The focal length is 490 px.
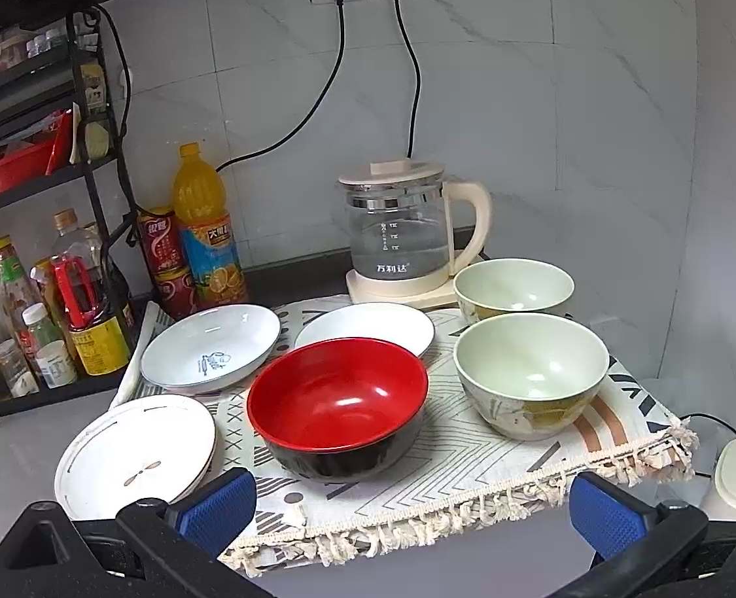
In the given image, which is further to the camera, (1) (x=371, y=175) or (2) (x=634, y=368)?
(2) (x=634, y=368)

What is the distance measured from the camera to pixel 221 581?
0.060m

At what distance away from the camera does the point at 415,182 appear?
24.84 inches

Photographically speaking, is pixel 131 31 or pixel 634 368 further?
pixel 634 368

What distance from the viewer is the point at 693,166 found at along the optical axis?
0.913 m

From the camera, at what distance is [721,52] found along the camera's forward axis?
72.7 centimetres

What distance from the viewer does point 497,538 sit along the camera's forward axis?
0.433 meters

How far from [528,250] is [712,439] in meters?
0.666

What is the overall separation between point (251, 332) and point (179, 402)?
0.178 metres

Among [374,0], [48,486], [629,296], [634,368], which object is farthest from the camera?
[634,368]

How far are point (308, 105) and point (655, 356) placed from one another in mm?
1066

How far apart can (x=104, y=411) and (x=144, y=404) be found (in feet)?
0.365

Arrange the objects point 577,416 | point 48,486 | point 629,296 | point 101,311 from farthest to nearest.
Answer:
point 629,296
point 101,311
point 48,486
point 577,416

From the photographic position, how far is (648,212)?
3.106ft

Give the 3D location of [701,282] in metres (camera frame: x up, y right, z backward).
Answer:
(0.061, 0.785, -0.960)

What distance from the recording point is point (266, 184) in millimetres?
782

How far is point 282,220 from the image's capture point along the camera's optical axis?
0.812m

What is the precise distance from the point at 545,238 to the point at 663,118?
15.38 inches

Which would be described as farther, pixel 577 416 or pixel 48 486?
pixel 48 486

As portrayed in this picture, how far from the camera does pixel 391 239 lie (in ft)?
2.152

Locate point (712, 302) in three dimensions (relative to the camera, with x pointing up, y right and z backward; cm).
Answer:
(1.4, 79.7, -93.3)

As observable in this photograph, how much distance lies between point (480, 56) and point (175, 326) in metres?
0.661

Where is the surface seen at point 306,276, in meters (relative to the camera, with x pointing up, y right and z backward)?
(0.039, -0.104, -0.820)
